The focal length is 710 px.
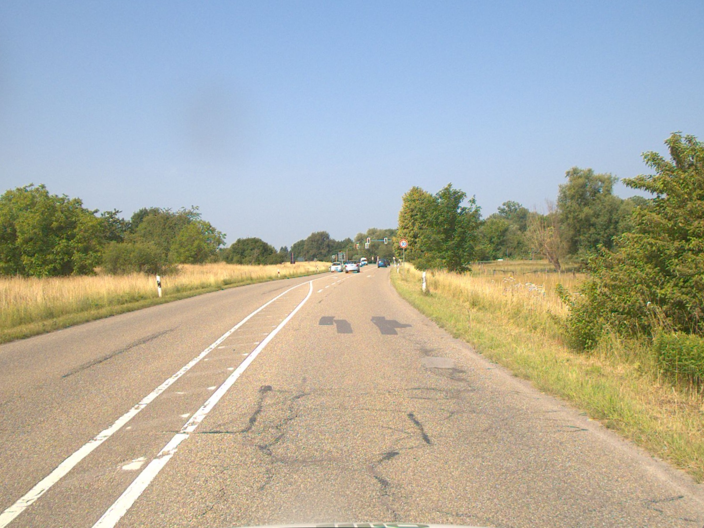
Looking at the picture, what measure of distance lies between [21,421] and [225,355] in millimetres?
4967

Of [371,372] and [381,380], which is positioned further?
[371,372]

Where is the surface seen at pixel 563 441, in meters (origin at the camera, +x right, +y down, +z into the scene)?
(1.85, 1.48, 6.28)

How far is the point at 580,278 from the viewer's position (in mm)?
14254

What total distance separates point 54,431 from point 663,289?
8472 mm

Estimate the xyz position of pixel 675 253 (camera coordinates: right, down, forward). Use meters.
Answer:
(4.71, -0.15, 10.45)

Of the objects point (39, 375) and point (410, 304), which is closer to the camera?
point (39, 375)

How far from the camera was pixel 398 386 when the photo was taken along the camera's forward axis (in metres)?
8.80

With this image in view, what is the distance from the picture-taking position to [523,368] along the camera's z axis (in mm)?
9982

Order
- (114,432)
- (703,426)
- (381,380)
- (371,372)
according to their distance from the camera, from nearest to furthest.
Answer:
(114,432) → (703,426) → (381,380) → (371,372)

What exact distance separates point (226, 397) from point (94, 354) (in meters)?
4.46

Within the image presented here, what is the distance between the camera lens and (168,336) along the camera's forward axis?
1434 centimetres

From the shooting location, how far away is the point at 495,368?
35.0 ft

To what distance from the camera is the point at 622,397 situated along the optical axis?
7.42m

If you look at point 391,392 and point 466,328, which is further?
point 466,328

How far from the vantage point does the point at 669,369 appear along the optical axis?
978 centimetres

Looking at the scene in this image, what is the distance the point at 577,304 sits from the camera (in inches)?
506

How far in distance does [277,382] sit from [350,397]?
4.64ft

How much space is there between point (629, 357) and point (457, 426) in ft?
18.5

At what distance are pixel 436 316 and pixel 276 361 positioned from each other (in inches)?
345

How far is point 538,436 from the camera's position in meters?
6.48

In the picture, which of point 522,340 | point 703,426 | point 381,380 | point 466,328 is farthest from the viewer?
point 466,328

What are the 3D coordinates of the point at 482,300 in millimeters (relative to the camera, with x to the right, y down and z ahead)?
(4411, 1173, 24162)
